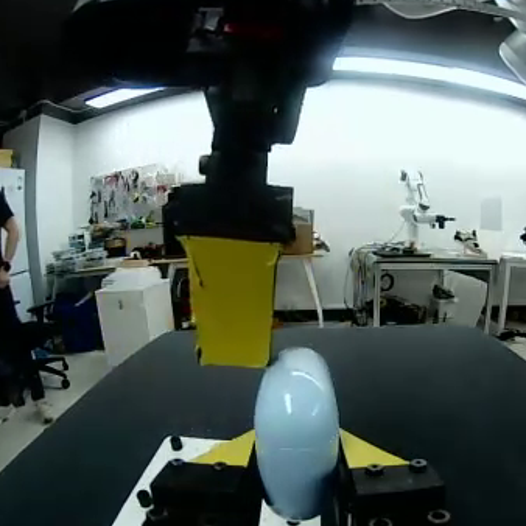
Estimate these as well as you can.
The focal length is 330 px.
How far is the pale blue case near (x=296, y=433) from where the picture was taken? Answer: 87mm from the camera.
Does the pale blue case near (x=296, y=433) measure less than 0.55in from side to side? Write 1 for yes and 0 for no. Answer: 0
